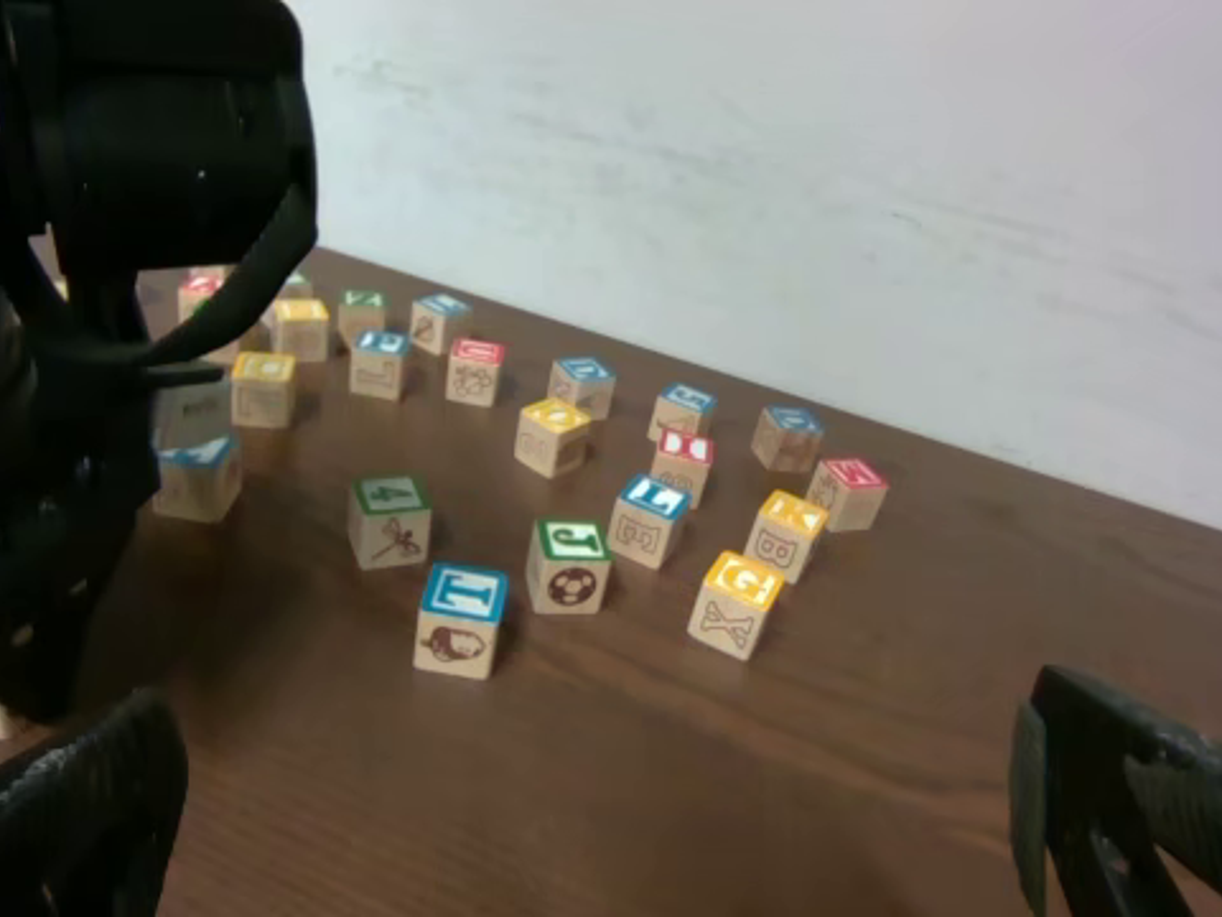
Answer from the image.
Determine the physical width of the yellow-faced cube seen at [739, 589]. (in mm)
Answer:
30 mm.
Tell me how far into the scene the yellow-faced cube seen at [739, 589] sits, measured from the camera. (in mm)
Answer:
358 mm.
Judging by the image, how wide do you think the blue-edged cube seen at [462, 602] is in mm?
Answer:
30 mm.
